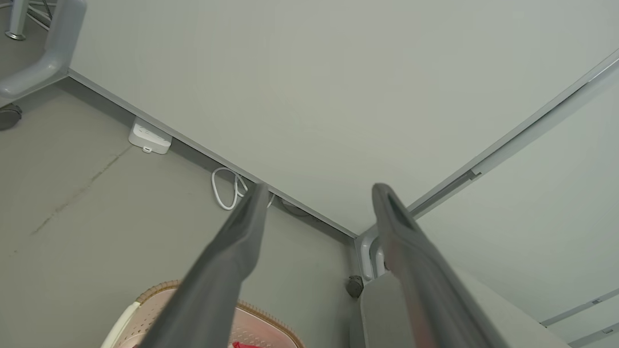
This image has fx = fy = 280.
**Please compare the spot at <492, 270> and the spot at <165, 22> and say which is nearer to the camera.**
the spot at <165, 22>

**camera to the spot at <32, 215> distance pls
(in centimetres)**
49.3 cm

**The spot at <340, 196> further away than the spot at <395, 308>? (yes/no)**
yes

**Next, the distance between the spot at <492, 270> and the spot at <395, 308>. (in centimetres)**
73.9 cm

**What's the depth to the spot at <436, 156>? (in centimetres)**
76.5 cm

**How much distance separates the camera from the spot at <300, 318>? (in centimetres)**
70.1 cm

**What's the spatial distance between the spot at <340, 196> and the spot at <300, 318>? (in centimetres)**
35.6 cm

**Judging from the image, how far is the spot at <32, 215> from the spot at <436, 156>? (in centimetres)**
88.9 cm

